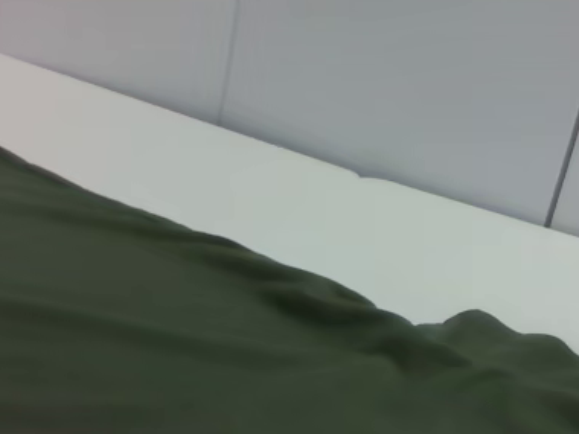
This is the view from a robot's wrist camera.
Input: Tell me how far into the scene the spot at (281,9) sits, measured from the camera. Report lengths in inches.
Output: It's about 37.4in away.
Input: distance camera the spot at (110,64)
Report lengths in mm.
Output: Around 1071mm.
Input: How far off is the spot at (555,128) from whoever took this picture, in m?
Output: Roughly 0.829m from the viewpoint.
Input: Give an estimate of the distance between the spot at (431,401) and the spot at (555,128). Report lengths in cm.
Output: Just about 44.8cm.
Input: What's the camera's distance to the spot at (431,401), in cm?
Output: It's 44.7cm away.
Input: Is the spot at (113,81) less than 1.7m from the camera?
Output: Yes.
